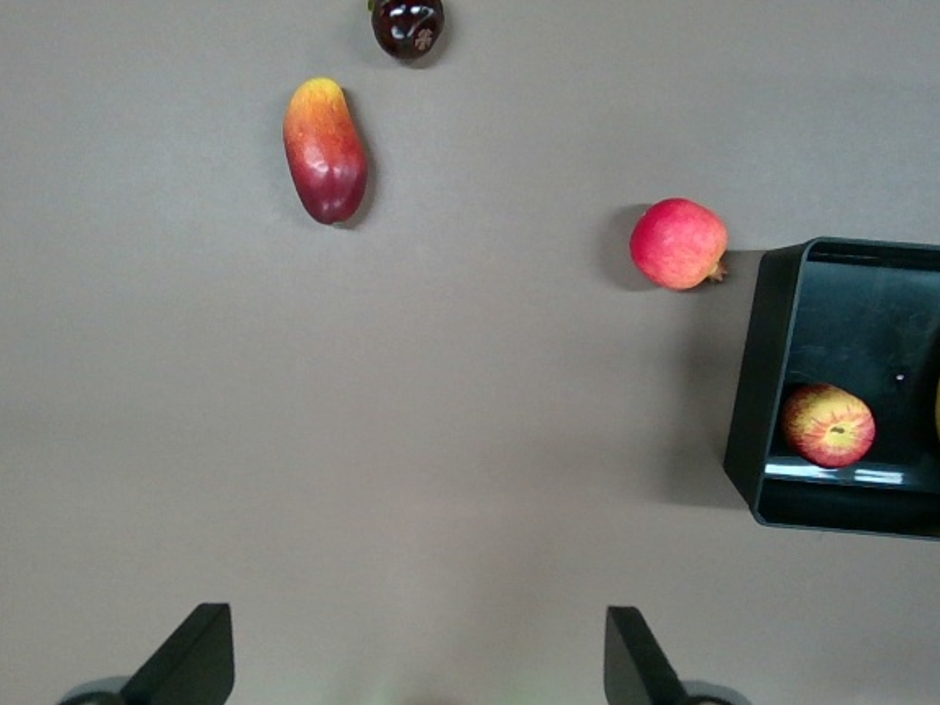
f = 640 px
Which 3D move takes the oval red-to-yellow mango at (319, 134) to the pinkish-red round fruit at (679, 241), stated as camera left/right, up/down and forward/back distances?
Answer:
Right by 30.0 centimeters, down by 9.1 centimeters and back by 0.6 centimeters.
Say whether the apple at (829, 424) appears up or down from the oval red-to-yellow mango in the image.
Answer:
Down.
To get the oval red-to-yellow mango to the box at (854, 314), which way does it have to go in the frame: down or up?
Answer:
Down.
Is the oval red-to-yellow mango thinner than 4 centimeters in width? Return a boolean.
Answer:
False
